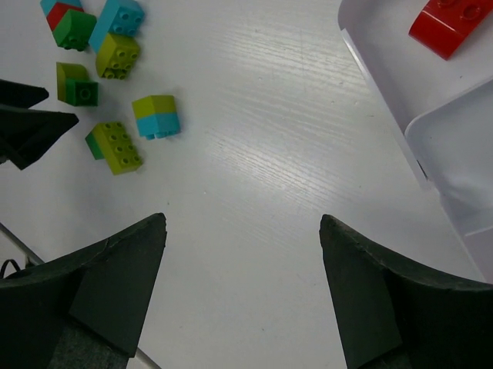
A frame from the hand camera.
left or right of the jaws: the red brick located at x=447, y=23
right

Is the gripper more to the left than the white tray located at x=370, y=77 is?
Yes.

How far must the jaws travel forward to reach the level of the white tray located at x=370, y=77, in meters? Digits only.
0.090

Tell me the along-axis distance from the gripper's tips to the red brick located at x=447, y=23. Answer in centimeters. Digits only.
10.9

